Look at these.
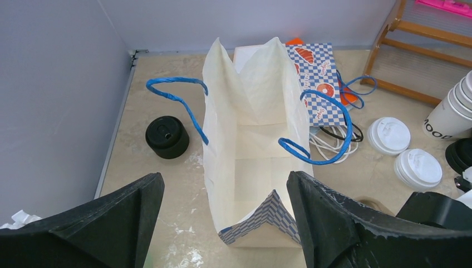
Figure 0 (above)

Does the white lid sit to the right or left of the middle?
right
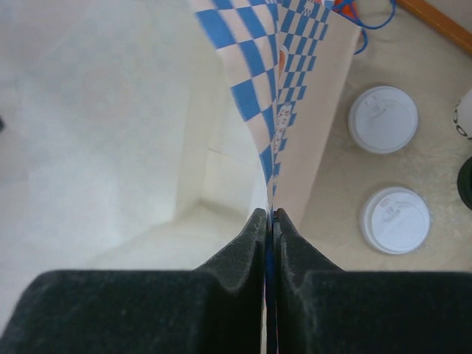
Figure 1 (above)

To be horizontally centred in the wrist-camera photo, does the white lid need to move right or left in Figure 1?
left
